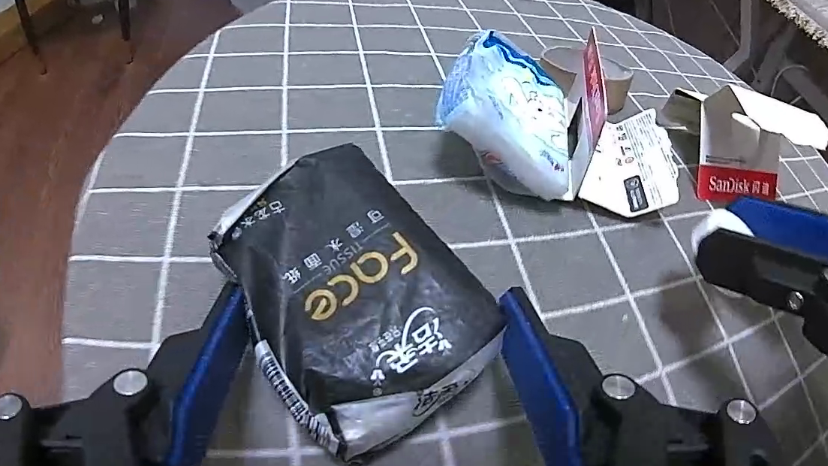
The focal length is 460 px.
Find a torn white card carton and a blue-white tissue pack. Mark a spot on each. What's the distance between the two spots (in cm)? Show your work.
Torn white card carton: at (741, 125), depth ≈ 19.0 cm
Blue-white tissue pack: at (498, 98), depth ≈ 16.6 cm
Difference in the image plane ≈ 15.3 cm
Depth difference = 19.0 - 16.6 = 2.4 cm
Total distance = sqrt(difference in the image plane^2 + depth difference^2) = sqrt(15.3^2 + 2.4^2) = 15.5 cm
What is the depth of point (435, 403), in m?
0.10
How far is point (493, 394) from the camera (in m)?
0.12
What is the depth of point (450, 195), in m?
0.18
